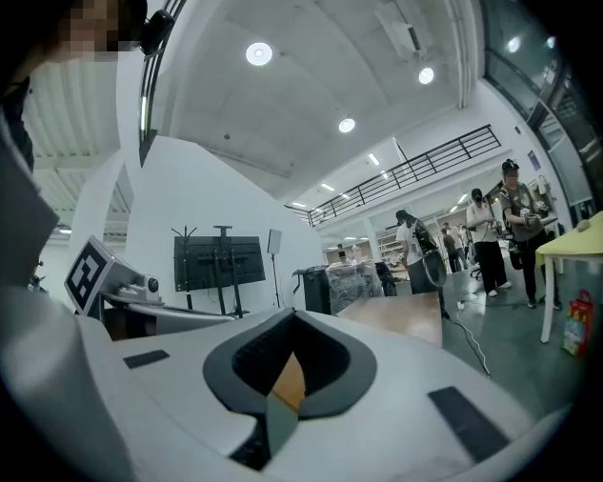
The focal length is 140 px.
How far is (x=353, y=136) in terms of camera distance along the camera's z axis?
447.0 centimetres

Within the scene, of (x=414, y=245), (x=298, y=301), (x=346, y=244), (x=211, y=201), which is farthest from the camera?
(x=346, y=244)

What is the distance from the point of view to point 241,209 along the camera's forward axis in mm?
2391

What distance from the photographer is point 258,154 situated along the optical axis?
525.3 centimetres

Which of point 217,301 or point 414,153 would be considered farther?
point 414,153

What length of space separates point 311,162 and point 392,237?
4.668 m

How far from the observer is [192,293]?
1.479 m

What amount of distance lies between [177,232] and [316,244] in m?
3.000

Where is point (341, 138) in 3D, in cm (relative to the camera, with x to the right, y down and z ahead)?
(156.0, -393.1, 475.2)

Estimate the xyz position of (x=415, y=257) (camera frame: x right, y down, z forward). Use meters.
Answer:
(1.444, 0.212, 1.549)

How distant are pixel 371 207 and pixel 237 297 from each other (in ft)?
14.597

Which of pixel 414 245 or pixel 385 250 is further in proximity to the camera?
pixel 385 250

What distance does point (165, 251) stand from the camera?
1351 millimetres

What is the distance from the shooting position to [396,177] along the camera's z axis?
3.984 metres

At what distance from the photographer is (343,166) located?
5.246 m

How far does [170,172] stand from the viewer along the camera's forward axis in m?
1.550

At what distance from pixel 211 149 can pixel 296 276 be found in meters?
5.574

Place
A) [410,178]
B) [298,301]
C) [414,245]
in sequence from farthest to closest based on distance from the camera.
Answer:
[410,178] > [298,301] > [414,245]

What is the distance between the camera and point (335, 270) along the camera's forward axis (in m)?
1.690

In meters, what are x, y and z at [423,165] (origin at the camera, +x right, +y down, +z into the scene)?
(3.937, -2.417, 3.519)

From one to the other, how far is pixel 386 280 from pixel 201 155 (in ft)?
12.475

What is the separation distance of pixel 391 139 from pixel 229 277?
6851 mm

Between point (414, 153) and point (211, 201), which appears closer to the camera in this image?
point (211, 201)
